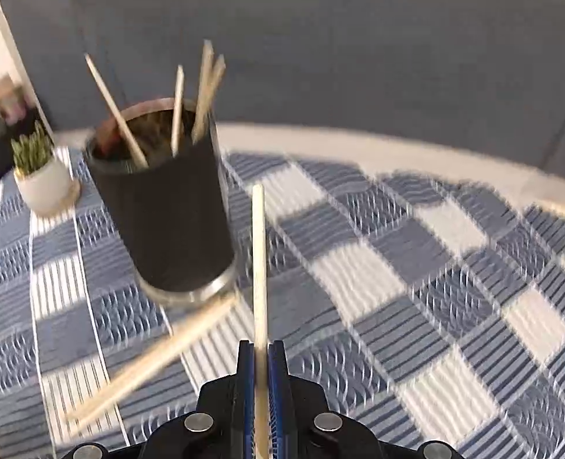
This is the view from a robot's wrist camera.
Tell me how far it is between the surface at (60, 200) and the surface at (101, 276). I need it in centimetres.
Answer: approximately 16.4 cm
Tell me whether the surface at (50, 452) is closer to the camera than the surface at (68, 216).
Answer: yep
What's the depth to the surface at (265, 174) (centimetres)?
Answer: approximately 47.2 cm
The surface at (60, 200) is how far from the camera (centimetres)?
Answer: approximately 43.7 cm
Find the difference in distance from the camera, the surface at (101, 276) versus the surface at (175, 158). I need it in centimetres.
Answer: approximately 13.0 cm
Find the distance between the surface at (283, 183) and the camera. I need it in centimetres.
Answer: approximately 45.7 cm
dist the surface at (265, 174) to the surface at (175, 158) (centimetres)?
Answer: approximately 24.5 cm
